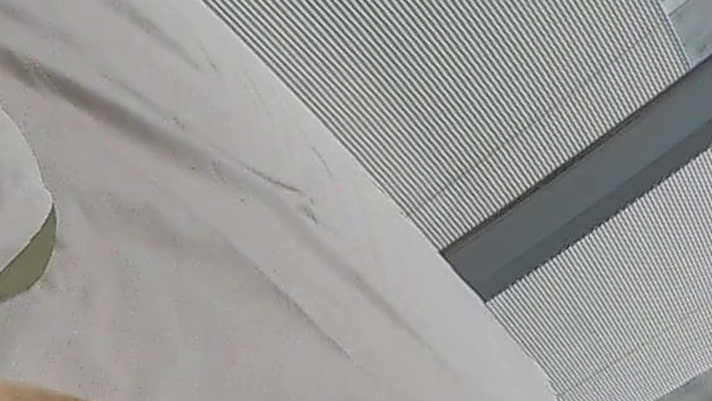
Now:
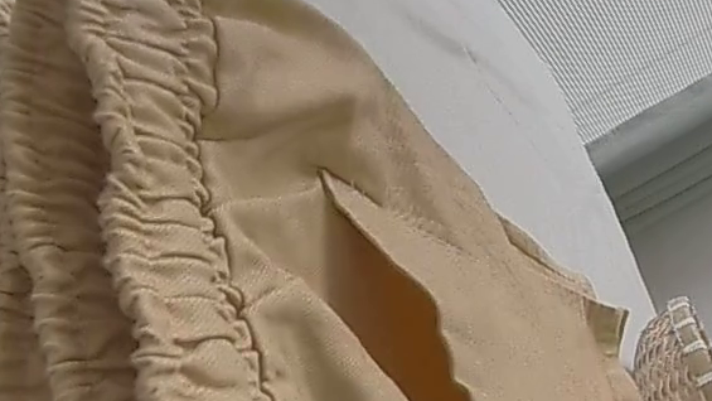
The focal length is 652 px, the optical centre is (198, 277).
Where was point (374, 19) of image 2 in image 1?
out of view
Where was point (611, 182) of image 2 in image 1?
out of view
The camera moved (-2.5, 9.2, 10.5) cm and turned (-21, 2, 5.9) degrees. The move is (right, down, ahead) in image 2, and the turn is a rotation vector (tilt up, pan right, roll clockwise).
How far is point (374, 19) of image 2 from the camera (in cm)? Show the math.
Match in image 1: out of view, so can't triangulate
Estimated depth ≈ 39.4 cm
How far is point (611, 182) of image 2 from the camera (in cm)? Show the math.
Match in image 1: out of view, so can't triangulate
Estimated depth ≈ 160.2 cm
